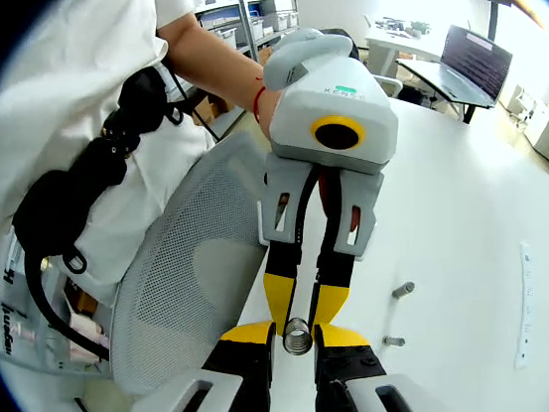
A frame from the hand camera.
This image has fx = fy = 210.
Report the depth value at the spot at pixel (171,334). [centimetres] about 23.1 centimetres
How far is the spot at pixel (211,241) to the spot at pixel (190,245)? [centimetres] about 3.8 centimetres
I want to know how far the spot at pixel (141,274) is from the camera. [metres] about 0.225 metres
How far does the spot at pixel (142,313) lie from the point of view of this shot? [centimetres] about 20.9 centimetres
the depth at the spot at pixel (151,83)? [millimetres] about 191 millimetres
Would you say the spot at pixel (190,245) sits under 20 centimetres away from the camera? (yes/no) no
